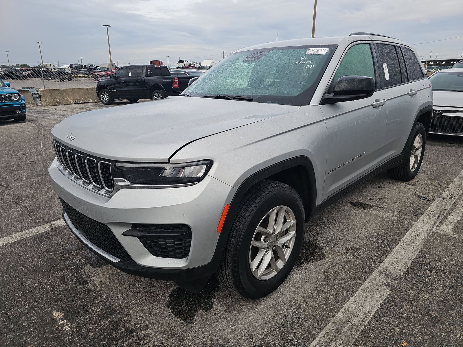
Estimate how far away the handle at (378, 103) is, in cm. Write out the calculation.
Opposite edges: (371, 104), (386, 101)
True size ≈ 13.1 cm
Size in pixels = √((386 − 371)² + (104 − 101)²) = 15 px
Focal length ≈ 310 px
Depth = focal length × true size / size in pixels = 310 × 13.1 / 15 = 270.7 cm
